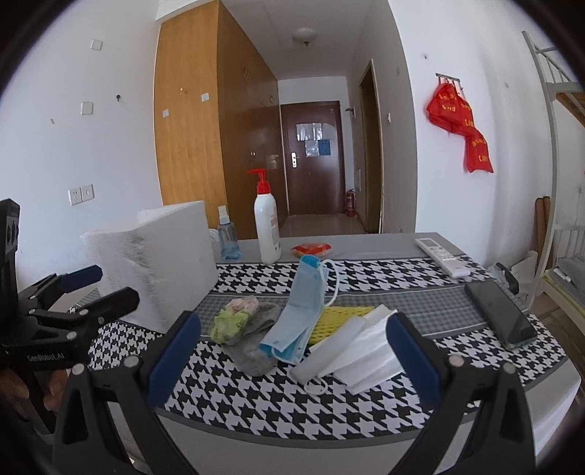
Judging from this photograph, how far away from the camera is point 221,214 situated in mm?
488

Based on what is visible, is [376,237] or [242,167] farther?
[242,167]

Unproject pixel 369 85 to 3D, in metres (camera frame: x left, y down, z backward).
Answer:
(-0.915, -1.937, -2.023)

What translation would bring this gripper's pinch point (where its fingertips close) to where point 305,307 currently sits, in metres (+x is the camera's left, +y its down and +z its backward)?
(-0.016, 0.043, -0.164)

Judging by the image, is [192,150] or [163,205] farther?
[163,205]

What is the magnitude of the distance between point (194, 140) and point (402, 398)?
1.700m

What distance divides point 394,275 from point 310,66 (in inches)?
143.65

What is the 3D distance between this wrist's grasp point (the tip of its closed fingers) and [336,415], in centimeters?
12.5

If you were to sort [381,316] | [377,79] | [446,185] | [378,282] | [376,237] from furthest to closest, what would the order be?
[377,79] > [446,185] > [376,237] > [378,282] > [381,316]

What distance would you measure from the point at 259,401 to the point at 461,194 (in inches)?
62.73

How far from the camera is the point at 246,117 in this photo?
5.974 ft

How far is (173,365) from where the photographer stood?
0.238 ft

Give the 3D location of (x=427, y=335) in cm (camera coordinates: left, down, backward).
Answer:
(-17.2, 11.1, -23.4)

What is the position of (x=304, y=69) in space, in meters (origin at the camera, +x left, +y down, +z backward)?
(-0.186, -2.853, -2.711)

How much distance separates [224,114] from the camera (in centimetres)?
135.7

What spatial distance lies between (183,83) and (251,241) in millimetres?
1496

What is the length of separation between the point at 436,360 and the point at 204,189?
1.644 meters

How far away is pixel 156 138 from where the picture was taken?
1.357 meters

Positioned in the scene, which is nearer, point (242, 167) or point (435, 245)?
point (435, 245)

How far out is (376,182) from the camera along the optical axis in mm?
2594

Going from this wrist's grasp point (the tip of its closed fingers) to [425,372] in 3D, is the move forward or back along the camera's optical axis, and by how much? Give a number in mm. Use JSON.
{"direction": "back", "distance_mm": 66}

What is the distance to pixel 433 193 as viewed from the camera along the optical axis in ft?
3.893

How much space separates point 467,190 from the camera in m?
1.131

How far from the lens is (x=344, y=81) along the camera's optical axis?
3020 mm

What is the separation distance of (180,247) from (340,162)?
12.255 ft

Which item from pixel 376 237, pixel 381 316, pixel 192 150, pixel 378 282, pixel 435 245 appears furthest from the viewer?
pixel 192 150

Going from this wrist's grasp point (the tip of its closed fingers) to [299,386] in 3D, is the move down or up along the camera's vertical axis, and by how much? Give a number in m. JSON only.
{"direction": "down", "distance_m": 0.104}
